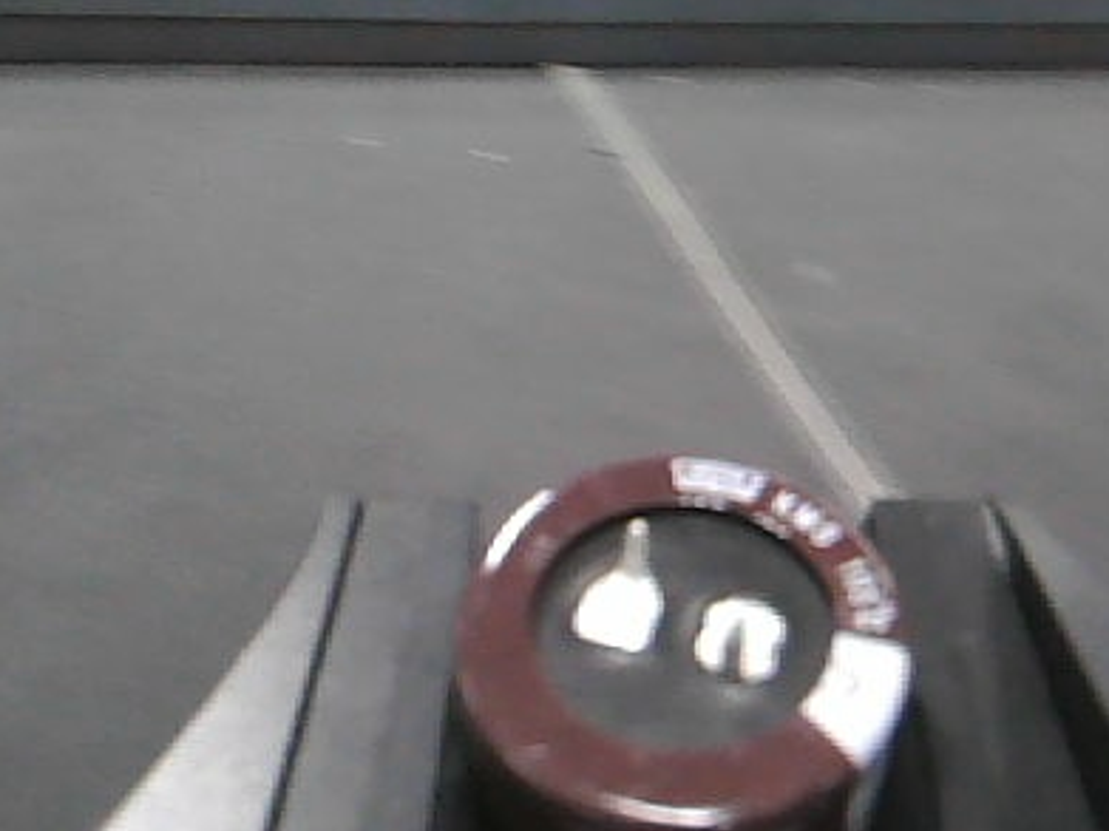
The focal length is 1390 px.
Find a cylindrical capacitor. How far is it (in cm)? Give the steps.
Location: (687, 665)
Opposite edges: (460, 701), (903, 701)
Size in pixels = 903 - 460 = 443 px
Real size: about 2.8 cm
Depth = focal length * real size / size in pixels = 1390 * 2.8 / 443 = 8.8 cm
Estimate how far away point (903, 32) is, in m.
1.282
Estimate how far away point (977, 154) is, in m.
1.108
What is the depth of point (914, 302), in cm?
86.8
